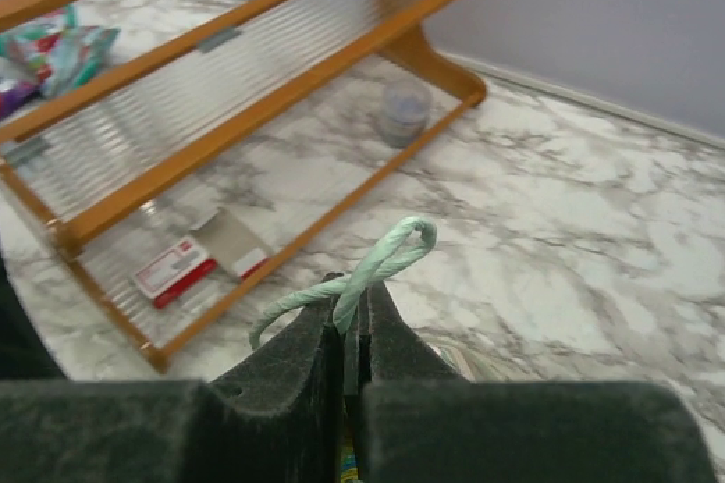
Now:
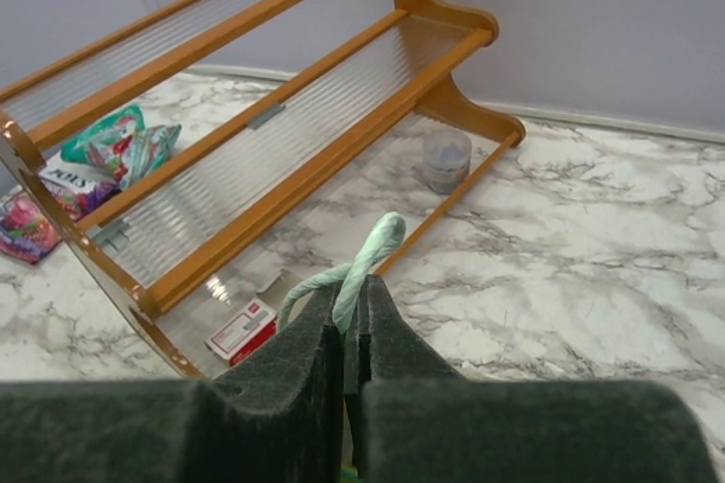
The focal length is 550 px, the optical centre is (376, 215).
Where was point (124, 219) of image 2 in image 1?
[46, 135]
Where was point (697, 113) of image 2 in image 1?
[656, 99]
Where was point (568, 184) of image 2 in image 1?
[522, 154]
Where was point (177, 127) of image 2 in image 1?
[114, 30]
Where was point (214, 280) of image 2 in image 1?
[144, 209]
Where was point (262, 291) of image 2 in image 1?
[196, 229]
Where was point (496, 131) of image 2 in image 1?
[458, 88]
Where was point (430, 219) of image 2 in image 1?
[381, 172]
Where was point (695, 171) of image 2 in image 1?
[644, 158]
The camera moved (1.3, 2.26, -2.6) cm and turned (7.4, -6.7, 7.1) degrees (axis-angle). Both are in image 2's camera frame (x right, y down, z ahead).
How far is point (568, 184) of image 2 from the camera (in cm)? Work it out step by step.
In image 1: (522, 154)
Lens distortion: small
Without the rotation = (522, 154) rotated by (-7.4, 6.7, -7.1) degrees = (587, 202)
Parallax in x = 587 - 568 = 19 px
Pixels from centre = 587 - 376 = 211 px
Depth = (focal length * move right - pixels from centre * move ahead) / parallax = (550 * 1.3 - 211 * (-2.6)) / 19 = (715 - (-548.6)) / 19 = 1263.6 / 19 = 66.5 cm
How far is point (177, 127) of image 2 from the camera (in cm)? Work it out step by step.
In image 1: (114, 30)
Lens distortion: small
Without the rotation = (114, 30) rotated by (-7.4, 6.7, -7.1) degrees = (181, 140)
Parallax in y = 140 - 127 = 13 px
Pixels from centre = 140 - 215 = -75 px
Depth = (focal length * move down - pixels from centre * move ahead) / parallax = (550 * 2.26 - (-75) * (-2.6)) / 13 = (1243 - 195) / 13 = 1048 / 13 = 80.6 cm
